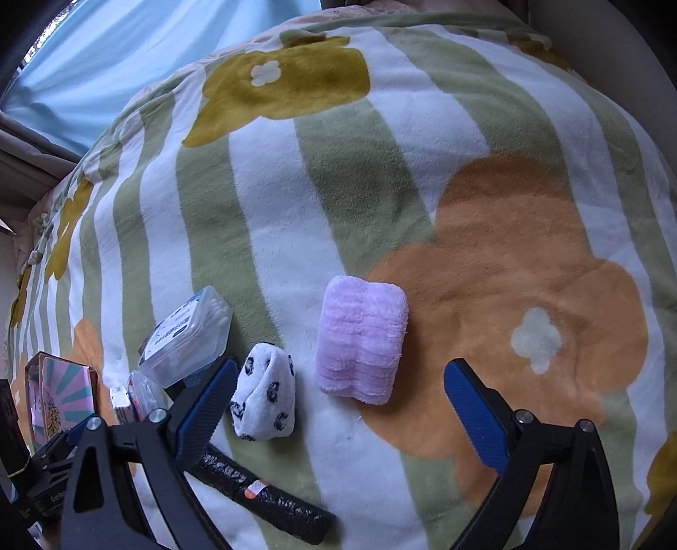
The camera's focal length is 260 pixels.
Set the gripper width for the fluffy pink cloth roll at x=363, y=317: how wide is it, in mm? About 48 millimetres
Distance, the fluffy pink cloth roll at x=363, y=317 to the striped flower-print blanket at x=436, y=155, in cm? About 12.7 centimetres
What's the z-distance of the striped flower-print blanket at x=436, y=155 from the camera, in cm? About 16.1 centimetres
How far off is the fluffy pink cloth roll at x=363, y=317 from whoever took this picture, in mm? About 145 millimetres
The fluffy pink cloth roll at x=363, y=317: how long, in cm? About 7.2 centimetres
